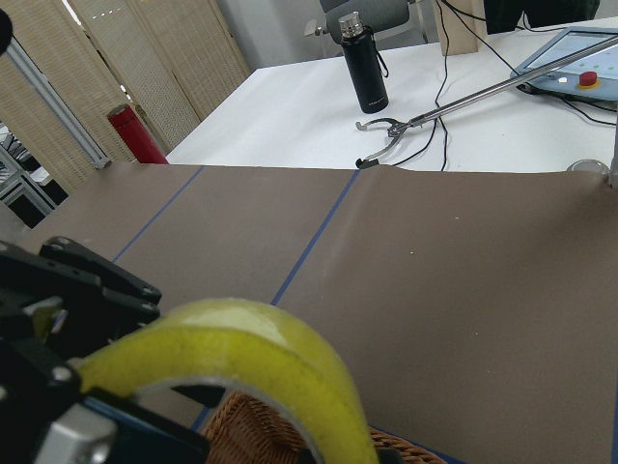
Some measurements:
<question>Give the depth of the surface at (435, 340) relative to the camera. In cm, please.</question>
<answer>48.7</answer>
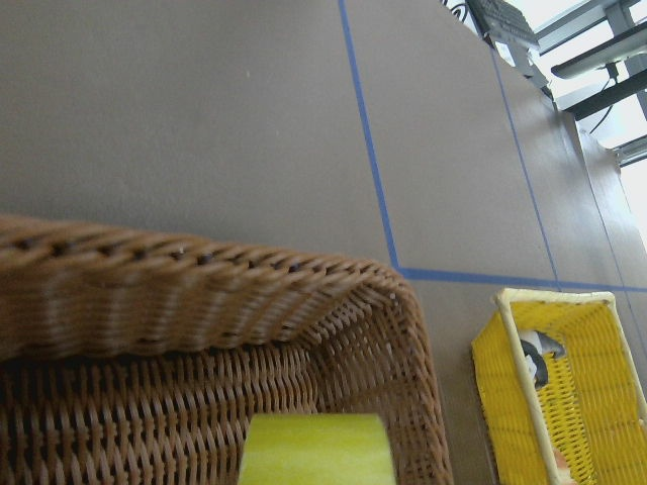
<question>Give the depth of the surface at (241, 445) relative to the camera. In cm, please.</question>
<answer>23.4</answer>
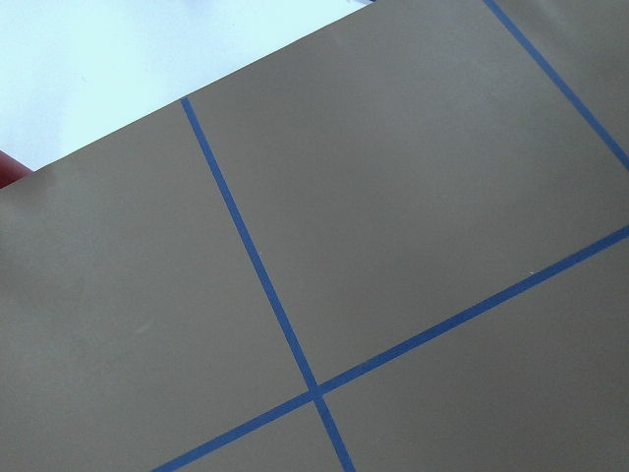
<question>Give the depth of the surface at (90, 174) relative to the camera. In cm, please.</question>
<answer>57.8</answer>
